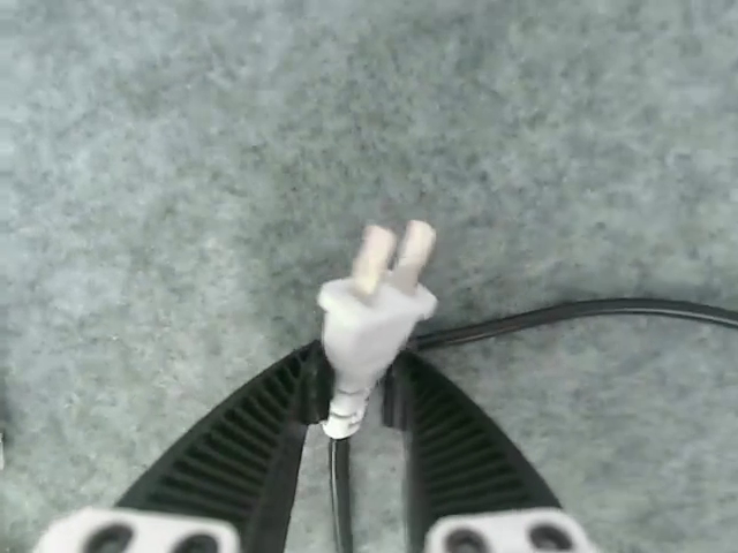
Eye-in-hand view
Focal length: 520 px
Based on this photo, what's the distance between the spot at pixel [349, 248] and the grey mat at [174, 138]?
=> 1.8 inches
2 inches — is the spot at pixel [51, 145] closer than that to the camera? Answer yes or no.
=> no
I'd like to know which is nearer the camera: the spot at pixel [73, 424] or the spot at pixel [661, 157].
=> the spot at pixel [661, 157]
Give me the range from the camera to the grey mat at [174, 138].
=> 4.5 inches
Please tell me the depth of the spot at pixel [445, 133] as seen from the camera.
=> 4.2 inches
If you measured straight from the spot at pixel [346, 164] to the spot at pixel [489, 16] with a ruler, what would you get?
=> 1.6 inches
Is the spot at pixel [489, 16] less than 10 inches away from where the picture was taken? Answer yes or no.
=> yes
